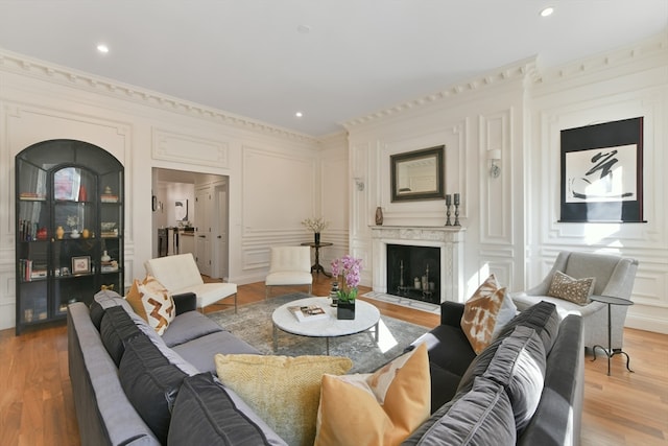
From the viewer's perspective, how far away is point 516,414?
0.89 metres

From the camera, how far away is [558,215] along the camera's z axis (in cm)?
363

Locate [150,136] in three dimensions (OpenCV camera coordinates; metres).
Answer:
(-2.67, -1.26, 4.29)

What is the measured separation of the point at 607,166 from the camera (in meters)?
3.32

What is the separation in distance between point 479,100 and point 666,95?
1752 millimetres

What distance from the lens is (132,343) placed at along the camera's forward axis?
1.19m

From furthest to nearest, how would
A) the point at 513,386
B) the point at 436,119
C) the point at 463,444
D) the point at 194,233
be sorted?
the point at 194,233, the point at 436,119, the point at 513,386, the point at 463,444

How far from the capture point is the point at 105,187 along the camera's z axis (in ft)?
12.3

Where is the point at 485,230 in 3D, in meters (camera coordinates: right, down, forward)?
(2.01, 0.10, 3.90)

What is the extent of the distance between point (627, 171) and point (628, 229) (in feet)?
2.05

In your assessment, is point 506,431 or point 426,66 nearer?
point 506,431

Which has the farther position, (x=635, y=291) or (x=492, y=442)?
(x=635, y=291)

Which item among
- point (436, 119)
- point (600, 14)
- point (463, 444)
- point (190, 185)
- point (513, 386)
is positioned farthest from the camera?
point (190, 185)

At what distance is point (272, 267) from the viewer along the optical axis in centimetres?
462

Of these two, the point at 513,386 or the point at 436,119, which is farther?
the point at 436,119

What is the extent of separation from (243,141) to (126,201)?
84.4 inches

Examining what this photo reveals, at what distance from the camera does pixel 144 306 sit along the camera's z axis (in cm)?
206

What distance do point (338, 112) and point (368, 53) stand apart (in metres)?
1.76

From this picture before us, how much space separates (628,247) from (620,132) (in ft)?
4.14

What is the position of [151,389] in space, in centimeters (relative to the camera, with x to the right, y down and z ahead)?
(-56, 51, 90)

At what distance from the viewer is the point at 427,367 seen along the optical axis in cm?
87

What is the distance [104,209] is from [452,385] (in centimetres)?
430

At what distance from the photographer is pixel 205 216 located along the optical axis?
249 inches
